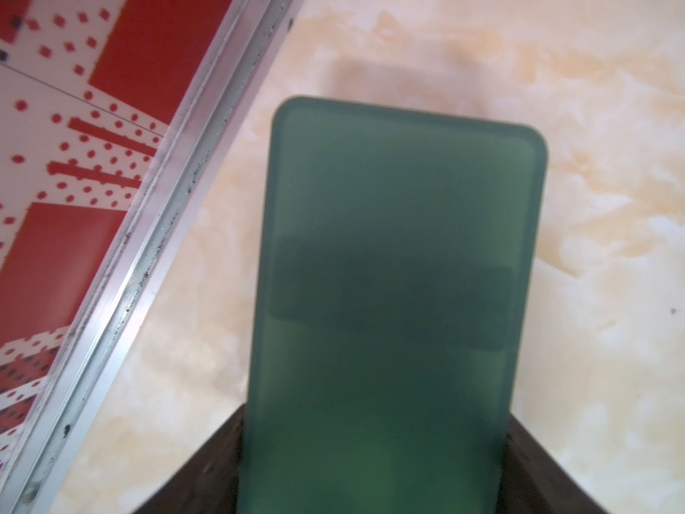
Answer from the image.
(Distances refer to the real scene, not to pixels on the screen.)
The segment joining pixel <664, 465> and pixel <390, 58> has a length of 6.2 in.
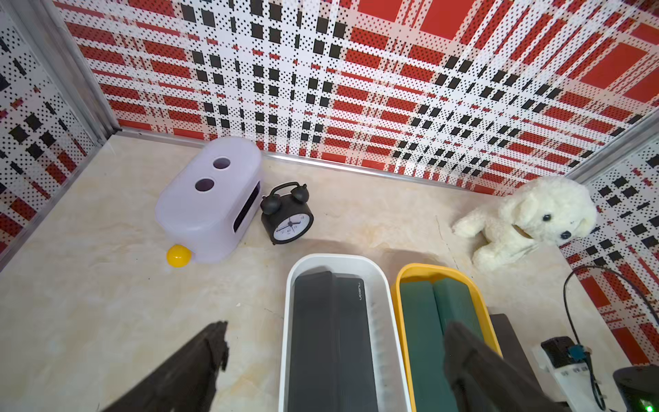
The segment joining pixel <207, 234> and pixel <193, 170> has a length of 4.1 in.
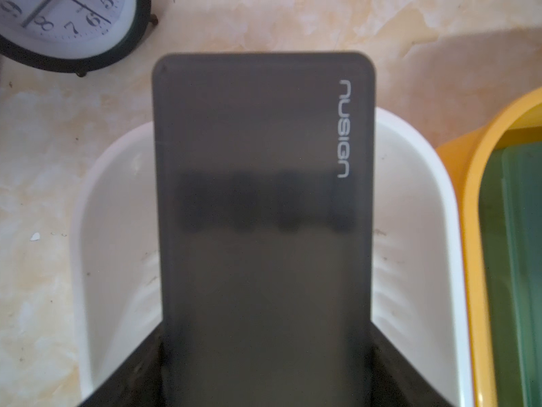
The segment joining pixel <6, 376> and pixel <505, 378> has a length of 13.4 in.
